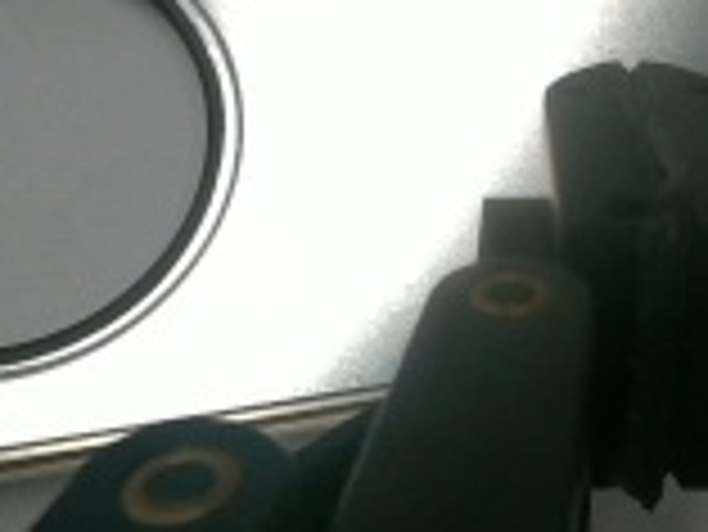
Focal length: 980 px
> Depth estimate for the phone case at pixel (354, 11), please.
12.6 cm
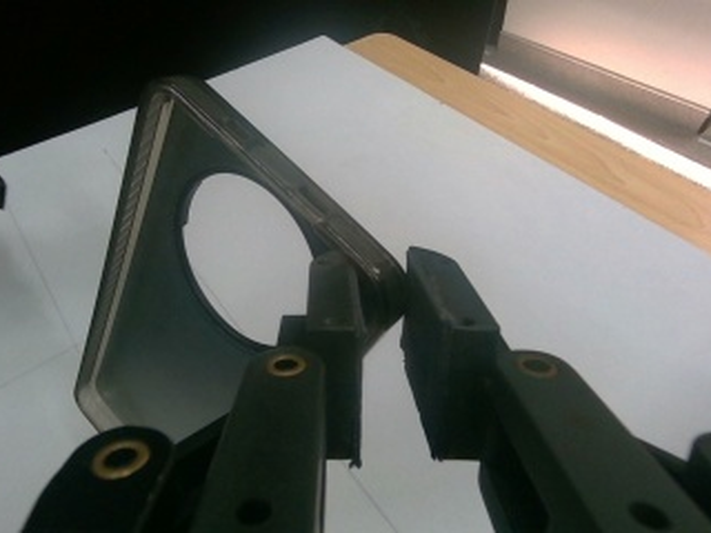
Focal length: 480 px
> Depth estimate for the spot at pixel (605, 78), please.
164.2 cm
